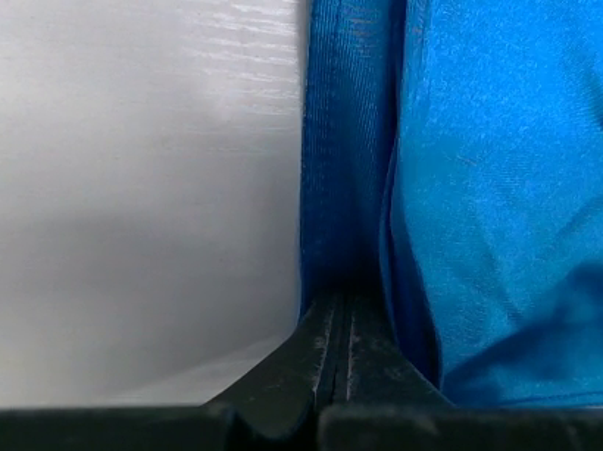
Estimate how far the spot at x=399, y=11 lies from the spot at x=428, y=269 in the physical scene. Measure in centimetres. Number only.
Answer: 6.7
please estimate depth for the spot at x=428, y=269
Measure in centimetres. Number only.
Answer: 15.4
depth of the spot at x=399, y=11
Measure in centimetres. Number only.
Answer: 12.2
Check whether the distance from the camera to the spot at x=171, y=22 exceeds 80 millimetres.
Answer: yes
